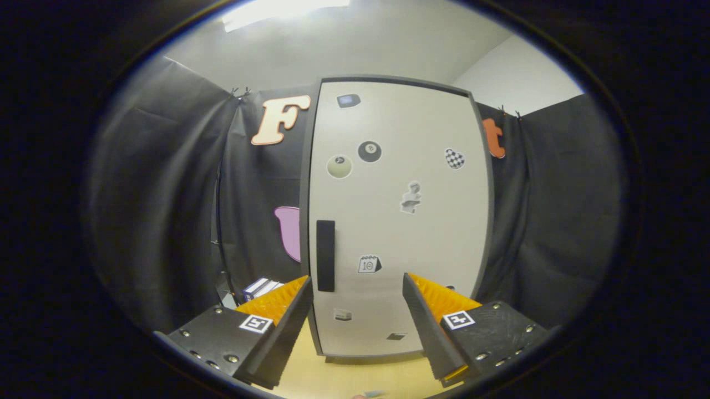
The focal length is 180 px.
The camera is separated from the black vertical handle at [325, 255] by 29.0 centimeters.
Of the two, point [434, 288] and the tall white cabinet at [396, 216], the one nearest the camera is point [434, 288].
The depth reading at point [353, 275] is 30.4 centimeters.
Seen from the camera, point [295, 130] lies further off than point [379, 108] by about 39.2 centimeters.
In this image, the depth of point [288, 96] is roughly 70.7 centimeters.
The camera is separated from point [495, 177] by 72.0 centimeters.
